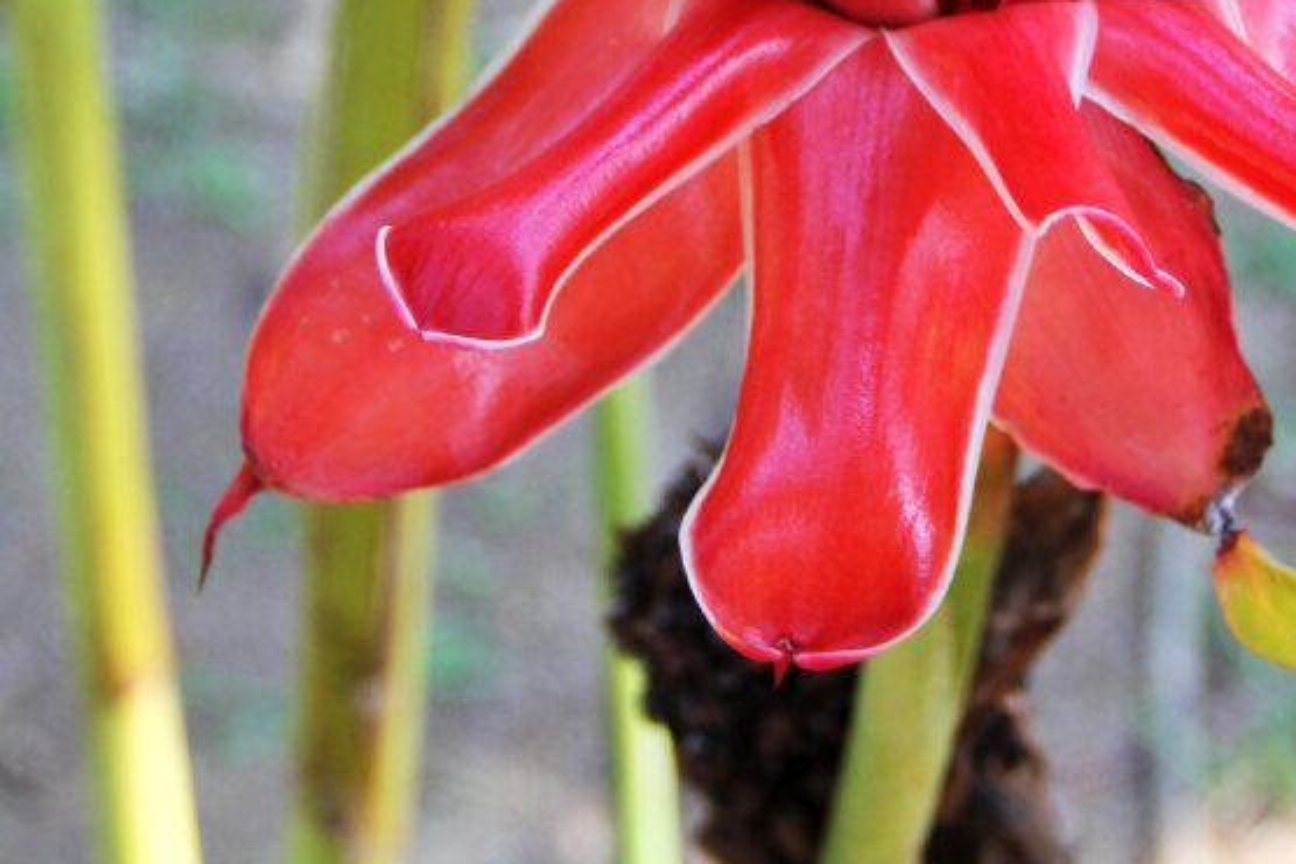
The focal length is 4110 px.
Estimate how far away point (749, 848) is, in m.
0.485
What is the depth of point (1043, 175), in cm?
37.5
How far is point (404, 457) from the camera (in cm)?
39.7
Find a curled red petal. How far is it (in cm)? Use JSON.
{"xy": [856, 373], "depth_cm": 38.3}
